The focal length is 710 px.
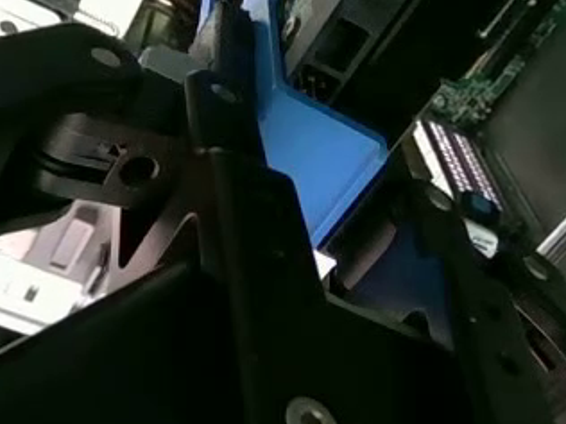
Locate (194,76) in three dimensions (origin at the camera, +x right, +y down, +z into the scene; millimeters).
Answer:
(-15, -23, 116)

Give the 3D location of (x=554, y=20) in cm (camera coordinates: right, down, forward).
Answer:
(17.5, -12.4, 45.5)

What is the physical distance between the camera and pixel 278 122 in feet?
0.41

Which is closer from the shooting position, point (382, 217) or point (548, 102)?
point (382, 217)

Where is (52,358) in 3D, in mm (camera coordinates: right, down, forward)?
(-22, 14, 67)

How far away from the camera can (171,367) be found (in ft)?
0.24

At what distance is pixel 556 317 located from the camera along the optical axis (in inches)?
4.51

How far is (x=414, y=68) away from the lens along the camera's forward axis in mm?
130

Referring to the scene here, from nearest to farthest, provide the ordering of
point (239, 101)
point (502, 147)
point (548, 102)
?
point (239, 101) < point (548, 102) < point (502, 147)

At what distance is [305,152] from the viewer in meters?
0.13

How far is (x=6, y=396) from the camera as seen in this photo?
0.203ft

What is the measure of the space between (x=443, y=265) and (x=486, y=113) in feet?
1.36

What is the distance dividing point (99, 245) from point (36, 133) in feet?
1.56

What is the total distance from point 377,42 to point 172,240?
2.25 inches

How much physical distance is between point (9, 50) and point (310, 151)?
5.6cm

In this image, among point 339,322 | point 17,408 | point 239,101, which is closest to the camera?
point 17,408

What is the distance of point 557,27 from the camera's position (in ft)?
1.51

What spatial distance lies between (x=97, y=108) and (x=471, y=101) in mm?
424

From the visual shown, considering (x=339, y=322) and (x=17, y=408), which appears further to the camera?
(x=339, y=322)

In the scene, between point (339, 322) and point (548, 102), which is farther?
point (548, 102)

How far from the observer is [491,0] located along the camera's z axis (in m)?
0.12

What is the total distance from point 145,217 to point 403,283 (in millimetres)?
42

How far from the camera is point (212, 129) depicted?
0.10m
